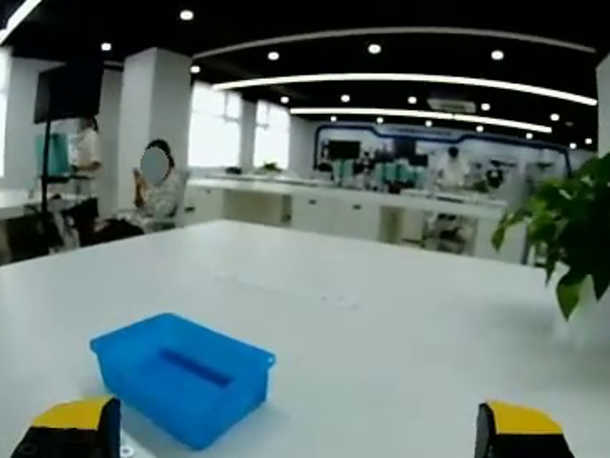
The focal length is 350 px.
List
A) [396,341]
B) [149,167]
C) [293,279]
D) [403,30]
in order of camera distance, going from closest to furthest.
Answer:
[396,341] < [293,279] < [149,167] < [403,30]

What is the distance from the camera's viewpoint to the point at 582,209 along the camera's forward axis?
14.57 inches

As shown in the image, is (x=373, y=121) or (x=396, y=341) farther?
(x=373, y=121)

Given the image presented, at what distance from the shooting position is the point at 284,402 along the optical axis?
338 mm

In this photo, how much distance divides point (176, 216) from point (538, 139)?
16.156ft

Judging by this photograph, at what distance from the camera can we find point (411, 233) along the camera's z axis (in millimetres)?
4212

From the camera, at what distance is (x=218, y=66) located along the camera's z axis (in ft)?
15.98

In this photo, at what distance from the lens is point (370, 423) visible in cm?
30.7

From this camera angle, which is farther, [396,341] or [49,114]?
[49,114]

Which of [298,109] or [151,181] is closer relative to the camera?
[151,181]

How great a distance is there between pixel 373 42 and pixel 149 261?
415.3 centimetres

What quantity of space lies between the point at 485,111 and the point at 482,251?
3.18m

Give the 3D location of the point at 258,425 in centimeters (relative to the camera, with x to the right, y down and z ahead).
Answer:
(-4.4, 18.7, 29.7)

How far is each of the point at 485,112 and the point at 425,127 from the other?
3.254 feet

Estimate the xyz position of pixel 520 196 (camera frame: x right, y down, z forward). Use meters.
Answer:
(1.981, -0.307, 2.802)

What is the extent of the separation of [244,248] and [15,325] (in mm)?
655

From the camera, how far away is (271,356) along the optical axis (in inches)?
13.00

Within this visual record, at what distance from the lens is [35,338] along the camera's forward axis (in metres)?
0.37

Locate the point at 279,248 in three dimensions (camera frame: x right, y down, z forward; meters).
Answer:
(-0.071, 0.055, 1.005)

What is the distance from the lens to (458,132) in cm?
484.3

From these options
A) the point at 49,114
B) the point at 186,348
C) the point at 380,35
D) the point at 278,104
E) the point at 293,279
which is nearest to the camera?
the point at 186,348

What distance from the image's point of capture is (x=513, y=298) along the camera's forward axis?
0.68 m

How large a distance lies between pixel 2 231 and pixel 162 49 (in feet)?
9.47
